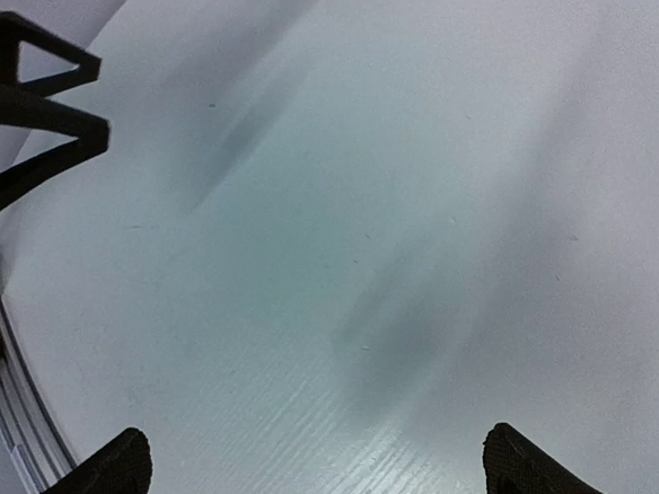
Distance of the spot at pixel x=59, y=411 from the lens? About 282 millimeters.
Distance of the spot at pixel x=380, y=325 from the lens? About 208 millimeters.
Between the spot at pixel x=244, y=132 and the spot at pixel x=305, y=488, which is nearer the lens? The spot at pixel x=305, y=488.
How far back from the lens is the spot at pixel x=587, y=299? About 173 millimeters.
